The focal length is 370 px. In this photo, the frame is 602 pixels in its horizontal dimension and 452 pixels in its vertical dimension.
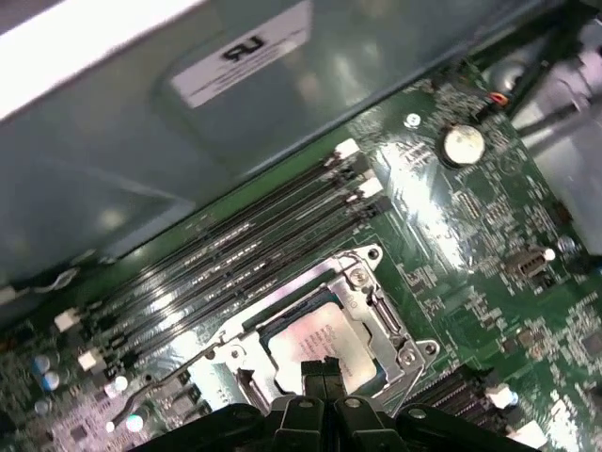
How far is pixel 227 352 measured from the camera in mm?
178

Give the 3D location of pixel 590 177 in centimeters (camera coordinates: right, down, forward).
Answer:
(16.1, -2.9, 20.4)

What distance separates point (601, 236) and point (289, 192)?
17.2 cm

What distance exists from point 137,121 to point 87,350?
132 mm

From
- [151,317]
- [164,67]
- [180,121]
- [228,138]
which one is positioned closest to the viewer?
[164,67]

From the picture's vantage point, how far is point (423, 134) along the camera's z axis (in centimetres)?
18.7

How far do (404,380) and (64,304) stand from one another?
0.560ft

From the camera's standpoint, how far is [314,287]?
183 mm

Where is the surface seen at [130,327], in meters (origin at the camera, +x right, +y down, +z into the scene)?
(-0.081, 0.047, 0.179)

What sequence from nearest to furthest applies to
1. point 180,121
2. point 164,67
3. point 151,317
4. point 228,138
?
point 164,67 < point 180,121 < point 228,138 < point 151,317

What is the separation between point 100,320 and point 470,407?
0.183 m

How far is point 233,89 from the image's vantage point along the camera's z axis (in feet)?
0.279

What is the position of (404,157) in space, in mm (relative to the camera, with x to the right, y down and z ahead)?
(53, -36, 187)

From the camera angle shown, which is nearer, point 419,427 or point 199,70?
point 199,70

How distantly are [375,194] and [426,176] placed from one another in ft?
0.116

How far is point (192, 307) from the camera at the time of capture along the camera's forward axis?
18.2cm

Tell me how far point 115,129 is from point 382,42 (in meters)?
0.083

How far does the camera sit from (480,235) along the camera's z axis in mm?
188

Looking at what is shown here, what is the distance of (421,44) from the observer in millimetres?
141

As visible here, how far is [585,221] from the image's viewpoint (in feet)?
0.661

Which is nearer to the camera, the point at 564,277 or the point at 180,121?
the point at 180,121

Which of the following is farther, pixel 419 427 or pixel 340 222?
pixel 340 222

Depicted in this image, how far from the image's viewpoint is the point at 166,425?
0.595 ft
